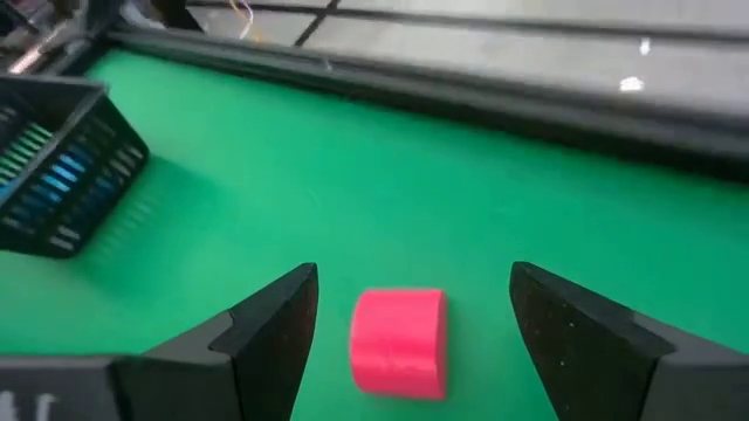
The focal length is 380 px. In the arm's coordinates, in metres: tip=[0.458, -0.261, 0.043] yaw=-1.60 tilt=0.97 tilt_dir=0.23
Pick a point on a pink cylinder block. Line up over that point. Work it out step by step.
Pink cylinder block: at (398, 340)
Going straight down, the gripper lands at: (434, 305)
Gap right in the picture ≈ -0.013 m
Gap up in the picture ≈ -0.010 m
Picture right, in the arm's axes = (cos(yaw), sin(yaw)) = (cos(-1.60), sin(-1.60)) = (-0.029, -1.000)
Picture up, in the arm's axes = (-sin(yaw), cos(yaw)) = (1.000, -0.029)
Move = gap right × picture right + gap up × picture up = -0.013 × (-0.029, -1.000) + (-0.010) × (1.000, -0.029) = (-0.010, 0.013) m
Target = tip + move = (0.458, -0.261) + (-0.010, 0.013) = (0.448, -0.248) m
Length of the move = √((-0.010)² + 0.013²) = 0.016 m
Lined up to begin with (within 0.02 m)? 0.016 < 0.02, so yes
